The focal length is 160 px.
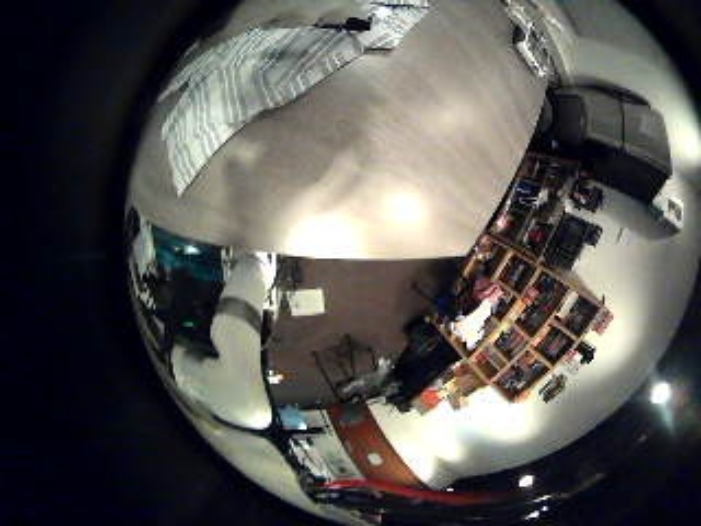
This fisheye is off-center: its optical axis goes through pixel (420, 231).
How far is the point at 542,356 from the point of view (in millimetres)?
1133

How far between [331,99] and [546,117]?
1.710m

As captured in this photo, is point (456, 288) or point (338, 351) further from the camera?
point (456, 288)

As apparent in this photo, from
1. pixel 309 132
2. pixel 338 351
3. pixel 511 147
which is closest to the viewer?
pixel 309 132

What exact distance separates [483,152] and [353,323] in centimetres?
172.2

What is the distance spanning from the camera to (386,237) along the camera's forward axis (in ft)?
1.074

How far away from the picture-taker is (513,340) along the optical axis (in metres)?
1.477

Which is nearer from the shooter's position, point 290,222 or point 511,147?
point 290,222

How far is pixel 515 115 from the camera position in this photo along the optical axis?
1.251 feet

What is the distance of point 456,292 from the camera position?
6.679 ft

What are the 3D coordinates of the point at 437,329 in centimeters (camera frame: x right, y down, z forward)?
(22.3, 135.0, 205.1)

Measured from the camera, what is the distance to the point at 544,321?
4.580ft

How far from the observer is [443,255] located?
0.455m

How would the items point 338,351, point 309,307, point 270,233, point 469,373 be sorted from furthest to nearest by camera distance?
point 469,373 > point 338,351 > point 309,307 > point 270,233

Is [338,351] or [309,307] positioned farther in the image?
[338,351]

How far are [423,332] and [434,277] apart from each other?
26.56 inches

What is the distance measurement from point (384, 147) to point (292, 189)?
0.519 ft

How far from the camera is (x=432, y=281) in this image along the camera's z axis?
1801 mm

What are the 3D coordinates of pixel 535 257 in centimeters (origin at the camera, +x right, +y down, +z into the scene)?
(121.0, 27.2, 150.4)

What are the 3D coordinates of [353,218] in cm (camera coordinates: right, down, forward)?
(-11.6, -2.4, 27.3)

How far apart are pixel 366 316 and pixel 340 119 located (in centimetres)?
168.1

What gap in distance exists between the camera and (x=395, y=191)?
295 millimetres

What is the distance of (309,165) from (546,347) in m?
2.279
